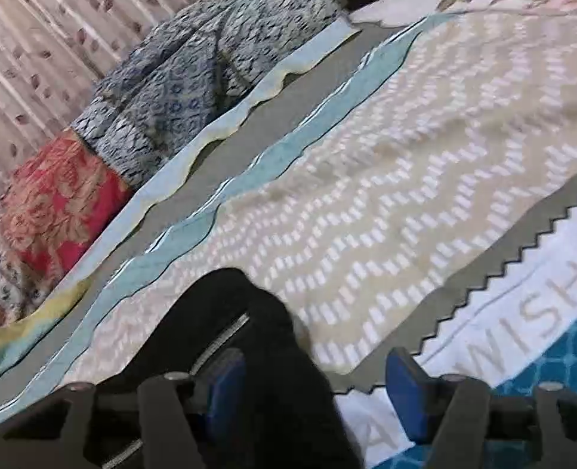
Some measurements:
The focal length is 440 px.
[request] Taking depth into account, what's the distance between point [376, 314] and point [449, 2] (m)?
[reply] 0.42 m.
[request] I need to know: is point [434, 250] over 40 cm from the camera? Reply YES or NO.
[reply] NO.
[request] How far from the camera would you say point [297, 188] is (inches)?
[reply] 13 in.
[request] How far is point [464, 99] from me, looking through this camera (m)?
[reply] 0.26 m.
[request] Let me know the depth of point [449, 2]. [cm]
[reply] 44 cm.
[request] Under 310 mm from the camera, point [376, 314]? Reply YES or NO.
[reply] YES.
